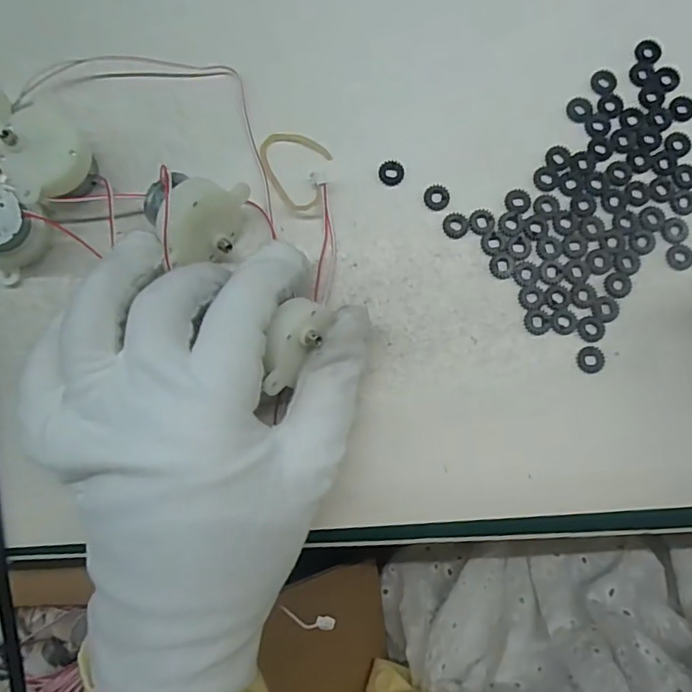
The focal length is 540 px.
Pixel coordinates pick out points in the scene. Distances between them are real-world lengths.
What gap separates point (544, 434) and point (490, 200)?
0.098 metres

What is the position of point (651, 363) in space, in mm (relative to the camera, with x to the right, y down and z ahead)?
(123, 7, 215)

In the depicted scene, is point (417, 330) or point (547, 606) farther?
point (547, 606)

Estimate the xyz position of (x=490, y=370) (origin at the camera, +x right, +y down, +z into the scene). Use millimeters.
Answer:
(58, 10, 214)

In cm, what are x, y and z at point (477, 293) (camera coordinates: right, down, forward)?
(5.4, -2.2, 22.1)

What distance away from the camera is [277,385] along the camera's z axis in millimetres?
190

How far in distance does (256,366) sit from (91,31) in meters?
0.177

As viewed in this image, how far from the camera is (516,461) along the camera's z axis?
0.213 m

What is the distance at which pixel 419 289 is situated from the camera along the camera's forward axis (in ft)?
0.726

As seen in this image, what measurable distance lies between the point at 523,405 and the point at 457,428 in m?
0.028

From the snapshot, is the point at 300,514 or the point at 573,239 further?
the point at 573,239

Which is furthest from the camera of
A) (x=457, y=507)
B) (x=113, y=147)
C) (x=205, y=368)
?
(x=113, y=147)

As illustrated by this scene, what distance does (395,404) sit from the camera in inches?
8.40

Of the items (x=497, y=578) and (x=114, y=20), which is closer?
(x=114, y=20)

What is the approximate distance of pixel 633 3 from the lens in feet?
0.761

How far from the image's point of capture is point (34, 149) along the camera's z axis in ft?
0.679

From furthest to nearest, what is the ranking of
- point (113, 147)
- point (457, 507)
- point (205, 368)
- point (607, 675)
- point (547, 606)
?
1. point (547, 606)
2. point (607, 675)
3. point (113, 147)
4. point (457, 507)
5. point (205, 368)

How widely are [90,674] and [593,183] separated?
10.43 inches

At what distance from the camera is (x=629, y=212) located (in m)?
0.222

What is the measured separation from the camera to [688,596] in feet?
0.988

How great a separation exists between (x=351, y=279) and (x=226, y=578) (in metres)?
0.122

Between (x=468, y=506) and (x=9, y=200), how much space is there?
21.2cm

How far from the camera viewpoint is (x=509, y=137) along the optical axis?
0.748 feet
